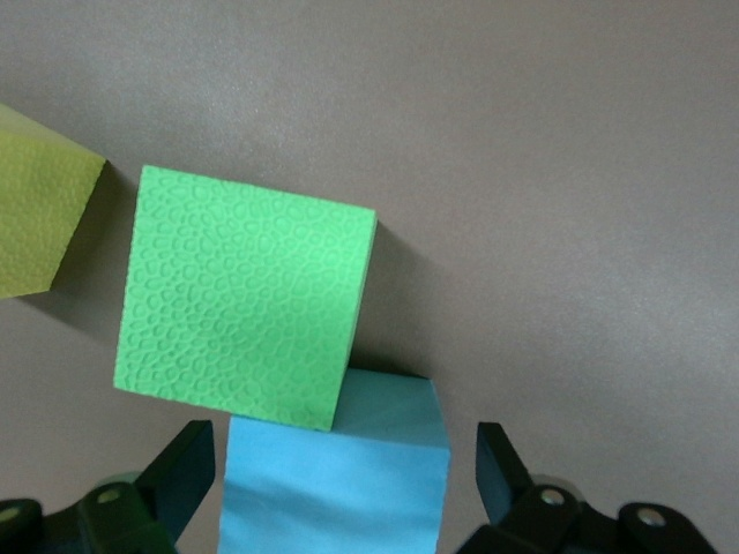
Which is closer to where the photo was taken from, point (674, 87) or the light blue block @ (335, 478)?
It's the light blue block @ (335, 478).

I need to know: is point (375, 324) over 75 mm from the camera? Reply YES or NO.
YES

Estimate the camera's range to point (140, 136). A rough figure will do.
Looks like 174 mm.

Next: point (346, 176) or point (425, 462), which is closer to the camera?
Point (425, 462) is closer.

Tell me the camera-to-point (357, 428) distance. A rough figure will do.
Somewhere near 125 mm.

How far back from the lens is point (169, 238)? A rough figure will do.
About 114 mm from the camera.

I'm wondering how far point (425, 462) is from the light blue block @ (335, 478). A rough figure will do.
They're about 25 mm apart.

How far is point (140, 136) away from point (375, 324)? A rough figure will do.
Around 118 mm.

